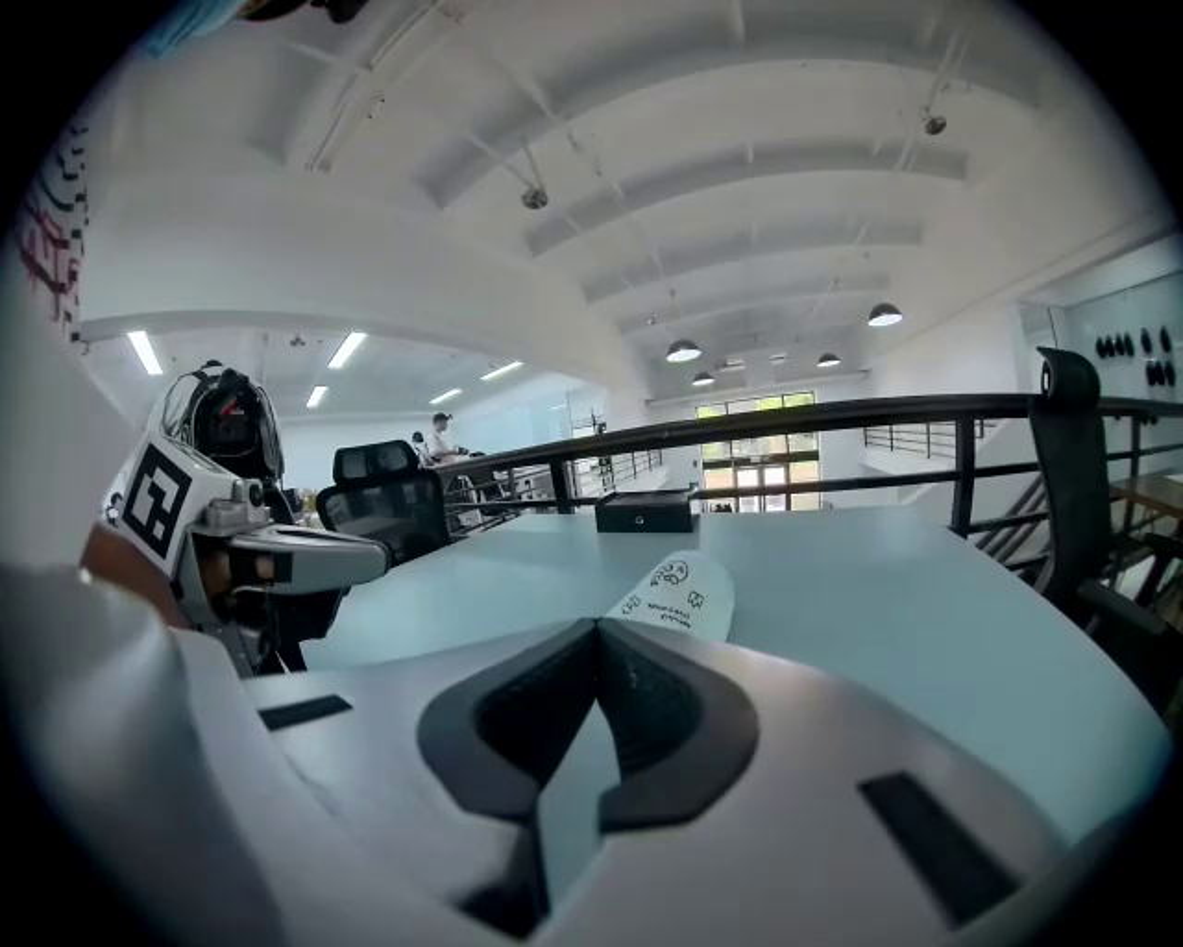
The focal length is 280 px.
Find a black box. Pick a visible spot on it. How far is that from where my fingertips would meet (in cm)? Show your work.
Where the fingertips would meet: pixel (578, 611), depth: about 10.7 cm
Black box: pixel (655, 511), depth: about 65.5 cm
Ahead = object depth - fingertip depth = 65.5 - 10.7 = 54.8 cm
Right of the fingertips: about 15.0 cm
Down from the fingertips: about 2.1 cm
Straight-line distance = sqrt(ahead^2 + right^2 + down^2) = sqrt(54.8^2 + 15.0^2 + 2.1^2) = 56.9 cm
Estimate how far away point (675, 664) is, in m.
0.067
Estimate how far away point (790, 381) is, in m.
5.512
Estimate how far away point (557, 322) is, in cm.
385.2
